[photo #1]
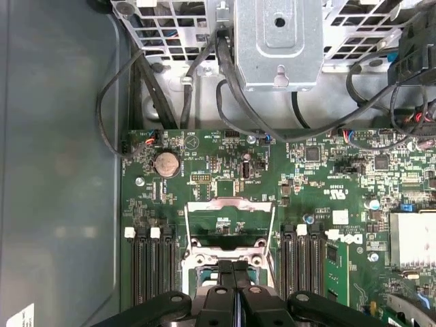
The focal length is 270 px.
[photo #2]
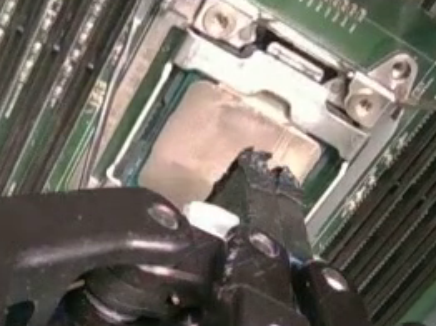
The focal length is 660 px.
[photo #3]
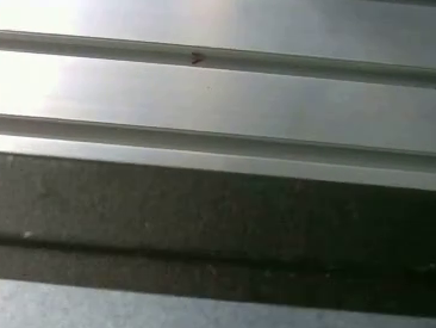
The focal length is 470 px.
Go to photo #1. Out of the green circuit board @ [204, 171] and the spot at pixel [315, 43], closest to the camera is the spot at pixel [315, 43].
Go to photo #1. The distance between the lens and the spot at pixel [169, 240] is 22 cm.
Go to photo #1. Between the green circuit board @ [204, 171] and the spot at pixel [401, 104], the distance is 19 cm.
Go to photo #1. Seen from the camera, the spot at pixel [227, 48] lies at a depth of 17 cm.
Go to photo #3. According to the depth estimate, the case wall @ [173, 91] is 22 cm from the camera.
